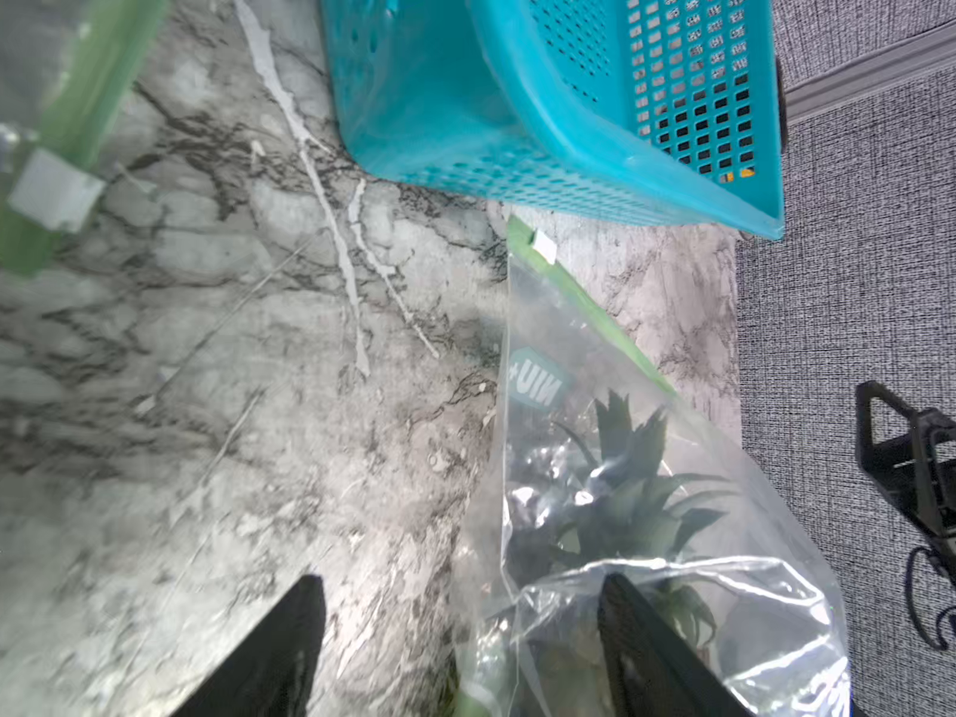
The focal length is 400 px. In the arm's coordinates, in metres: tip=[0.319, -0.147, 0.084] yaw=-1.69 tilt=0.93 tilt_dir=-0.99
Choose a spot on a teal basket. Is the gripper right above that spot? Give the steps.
Teal basket: pixel (548, 106)
Spot straight below the gripper: (314, 524)
Gap right in the image ~ -0.003 m
Gap up in the image ~ 0.097 m
Image right, in the arm's axes = (cos(yaw), sin(yaw)) = (cos(-1.69), sin(-1.69)) = (-0.119, -0.993)
Image up, in the arm's axes = (-sin(yaw), cos(yaw)) = (0.993, -0.119)
Move = gap right * image right + gap up * image up = -0.003 * (-0.119, -0.993) + 0.097 * (0.993, -0.119) = (0.097, -0.009) m
Target = tip + move = (0.319, -0.147) + (0.097, -0.009) = (0.416, -0.156) m
Length of the move = sqrt(0.097**2 + (-0.009)**2) = 0.097 m
Lined up (within 0.02 m)? 0.097 >= 0.02, so no
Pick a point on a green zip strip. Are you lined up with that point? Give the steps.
Green zip strip: pixel (122, 23)
Spot straight below the gripper: (314, 524)
Gap right in the image ~ -0.063 m
Gap up in the image ~ 0.119 m
Image right, in the arm's axes = (cos(yaw), sin(yaw)) = (cos(-1.69), sin(-1.69)) = (-0.119, -0.993)
Image up, in the arm's axes = (-sin(yaw), cos(yaw)) = (0.993, -0.119)
Move = gap right * image right + gap up * image up = -0.063 * (-0.119, -0.993) + 0.119 * (0.993, -0.119) = (0.126, 0.048) m
Target = tip + move = (0.319, -0.147) + (0.126, 0.048) = (0.445, -0.099) m
Length of the move = sqrt(0.126**2 + 0.048**2) = 0.135 m
Lined up (within 0.02 m)? 0.135 >= 0.02, so no
